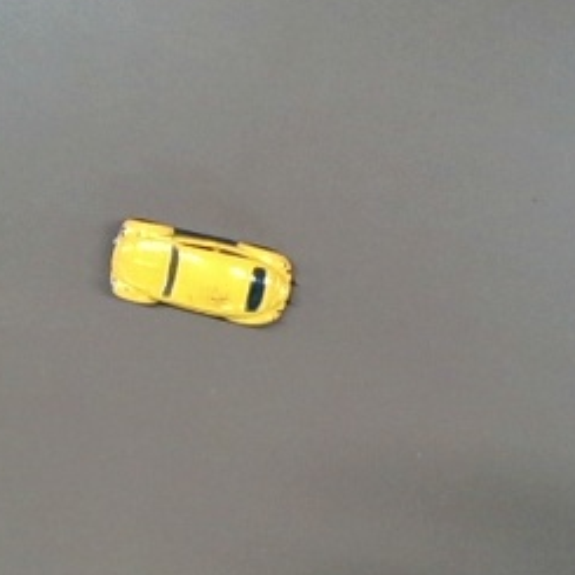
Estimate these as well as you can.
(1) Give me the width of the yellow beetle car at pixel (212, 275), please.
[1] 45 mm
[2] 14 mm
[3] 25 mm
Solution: 1
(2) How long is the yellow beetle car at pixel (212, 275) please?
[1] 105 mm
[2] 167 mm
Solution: 1
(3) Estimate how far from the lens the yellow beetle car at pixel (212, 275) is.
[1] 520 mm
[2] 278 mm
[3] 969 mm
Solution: 1
